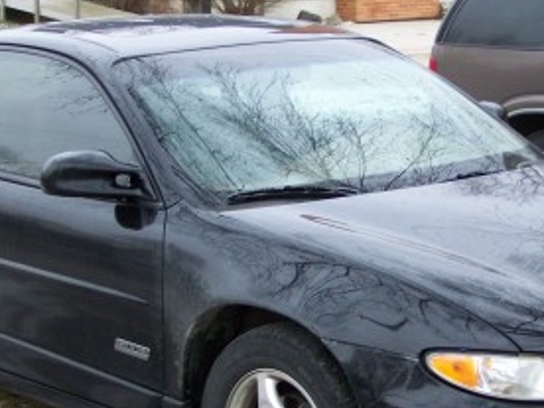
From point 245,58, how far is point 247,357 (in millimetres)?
1481

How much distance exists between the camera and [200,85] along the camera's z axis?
5360 millimetres

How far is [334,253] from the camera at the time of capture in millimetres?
4457

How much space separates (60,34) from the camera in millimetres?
5817

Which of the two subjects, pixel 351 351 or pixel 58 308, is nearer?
pixel 351 351

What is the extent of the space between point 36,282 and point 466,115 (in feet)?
5.86

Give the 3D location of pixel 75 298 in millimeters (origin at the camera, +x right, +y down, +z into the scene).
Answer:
(-667, 322, 5167)

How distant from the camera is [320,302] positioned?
4.35m

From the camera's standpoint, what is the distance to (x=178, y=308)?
477 centimetres

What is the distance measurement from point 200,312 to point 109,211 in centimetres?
60

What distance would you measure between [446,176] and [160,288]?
111 cm

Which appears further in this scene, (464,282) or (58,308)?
(58,308)

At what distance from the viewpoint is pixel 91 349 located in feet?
16.8

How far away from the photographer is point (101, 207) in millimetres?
5123

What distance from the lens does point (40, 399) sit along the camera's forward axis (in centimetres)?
543

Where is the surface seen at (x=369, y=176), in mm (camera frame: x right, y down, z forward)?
(331, -93, 5133)

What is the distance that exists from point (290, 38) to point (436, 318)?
2.00m

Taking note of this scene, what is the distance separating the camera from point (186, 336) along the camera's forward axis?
187 inches

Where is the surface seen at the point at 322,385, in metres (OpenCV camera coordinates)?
(0.14, 0.51, 4.28)

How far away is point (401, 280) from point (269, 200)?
29.8 inches

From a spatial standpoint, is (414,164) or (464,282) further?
(414,164)
